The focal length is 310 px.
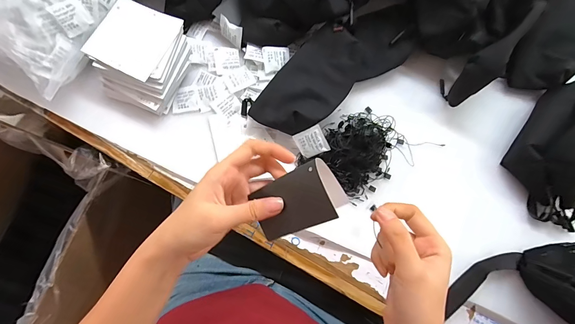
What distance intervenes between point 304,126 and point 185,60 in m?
0.207

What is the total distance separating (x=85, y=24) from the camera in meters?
0.440

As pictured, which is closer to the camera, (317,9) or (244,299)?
(244,299)

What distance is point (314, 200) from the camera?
0.248 meters

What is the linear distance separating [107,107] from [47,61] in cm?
9.0

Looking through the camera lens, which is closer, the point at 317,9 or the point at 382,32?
the point at 317,9

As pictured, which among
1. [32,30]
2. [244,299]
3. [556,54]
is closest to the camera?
[244,299]

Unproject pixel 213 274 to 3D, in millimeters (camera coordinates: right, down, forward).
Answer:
(-113, 171, 466)

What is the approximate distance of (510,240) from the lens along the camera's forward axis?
0.432 m

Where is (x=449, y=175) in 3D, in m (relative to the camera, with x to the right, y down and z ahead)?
(0.241, 0.020, 0.457)

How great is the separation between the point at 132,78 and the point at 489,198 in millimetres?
542

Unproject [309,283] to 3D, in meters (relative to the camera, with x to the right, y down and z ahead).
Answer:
(0.033, 0.183, 0.464)

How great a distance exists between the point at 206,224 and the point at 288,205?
0.231ft

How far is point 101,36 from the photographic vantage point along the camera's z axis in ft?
1.417

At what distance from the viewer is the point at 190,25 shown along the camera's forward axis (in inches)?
19.58

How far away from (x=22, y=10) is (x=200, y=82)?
24.3 centimetres

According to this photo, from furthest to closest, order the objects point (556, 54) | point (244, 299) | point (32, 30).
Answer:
point (556, 54)
point (32, 30)
point (244, 299)

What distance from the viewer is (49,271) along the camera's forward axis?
22.36 inches

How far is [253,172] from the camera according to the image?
29.6 centimetres

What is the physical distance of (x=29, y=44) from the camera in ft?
1.353

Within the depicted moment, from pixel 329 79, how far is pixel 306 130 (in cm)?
8.0

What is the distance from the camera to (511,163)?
1.452 ft

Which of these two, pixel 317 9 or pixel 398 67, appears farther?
pixel 398 67
